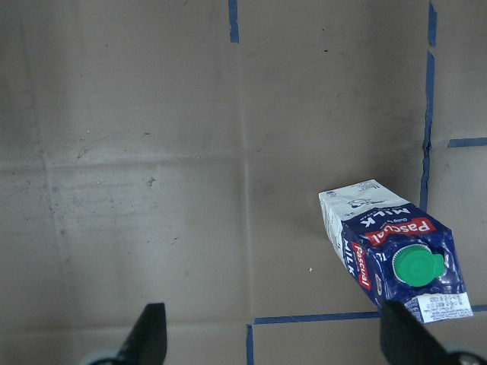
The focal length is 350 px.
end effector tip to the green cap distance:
0.169 m
